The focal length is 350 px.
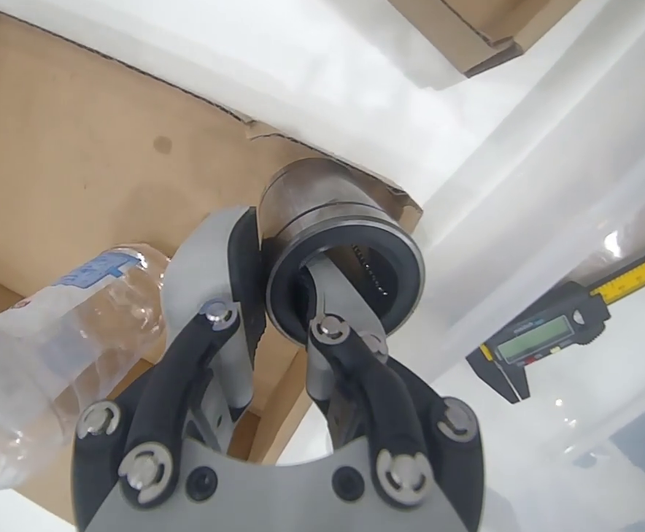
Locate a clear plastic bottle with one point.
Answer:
(20, 361)

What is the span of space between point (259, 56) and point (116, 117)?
10.0 cm

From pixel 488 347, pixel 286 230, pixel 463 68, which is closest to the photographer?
pixel 286 230

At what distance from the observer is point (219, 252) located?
0.104 metres

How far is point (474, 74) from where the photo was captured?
0.171m

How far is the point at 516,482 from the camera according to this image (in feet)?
0.915

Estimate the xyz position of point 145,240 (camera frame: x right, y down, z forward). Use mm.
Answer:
(-122, -17, 229)

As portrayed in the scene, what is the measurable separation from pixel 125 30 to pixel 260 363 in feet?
0.762

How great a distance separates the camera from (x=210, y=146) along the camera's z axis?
203mm

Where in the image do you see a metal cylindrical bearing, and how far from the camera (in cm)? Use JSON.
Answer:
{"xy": [325, 215], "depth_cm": 11.3}

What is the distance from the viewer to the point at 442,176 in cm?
20.3

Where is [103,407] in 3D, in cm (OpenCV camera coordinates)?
(-4.8, 3.1, 7.2)

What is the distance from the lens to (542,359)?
241 mm

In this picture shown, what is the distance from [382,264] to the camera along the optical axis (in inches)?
5.11

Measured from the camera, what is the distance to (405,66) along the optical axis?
0.182 metres

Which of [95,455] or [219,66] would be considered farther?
[219,66]

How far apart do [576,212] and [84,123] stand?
0.301 meters

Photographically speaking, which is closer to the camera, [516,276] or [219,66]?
[219,66]
